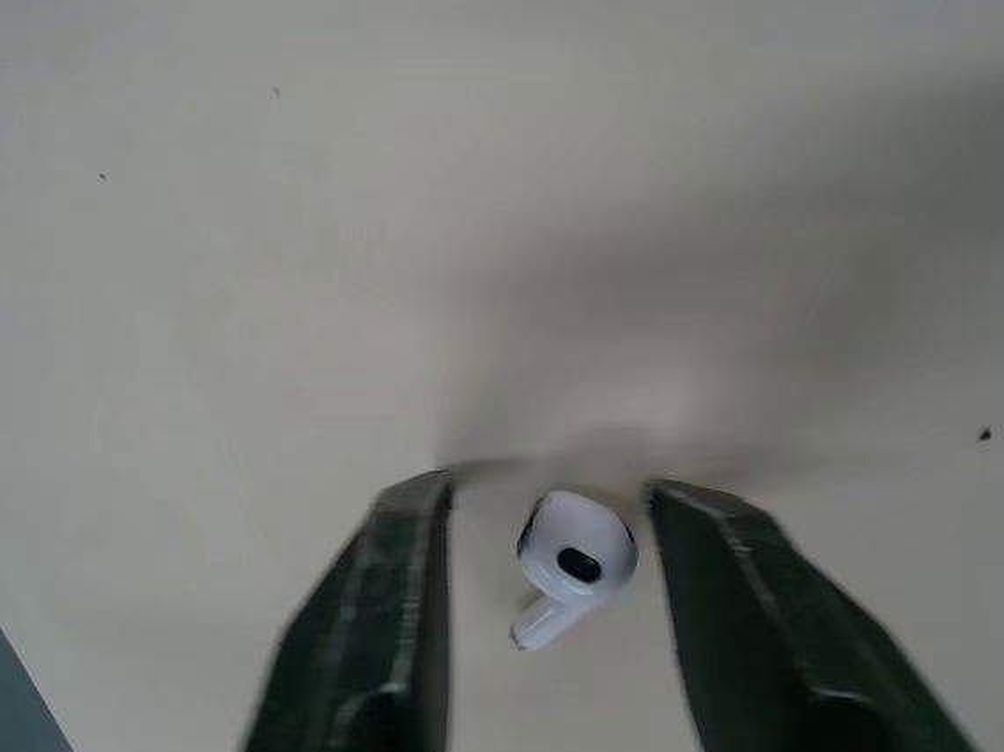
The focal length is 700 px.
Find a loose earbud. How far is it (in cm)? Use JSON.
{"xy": [572, 563], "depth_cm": 10.6}
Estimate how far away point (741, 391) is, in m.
0.098
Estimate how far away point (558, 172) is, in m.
0.090
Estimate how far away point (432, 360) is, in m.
0.103
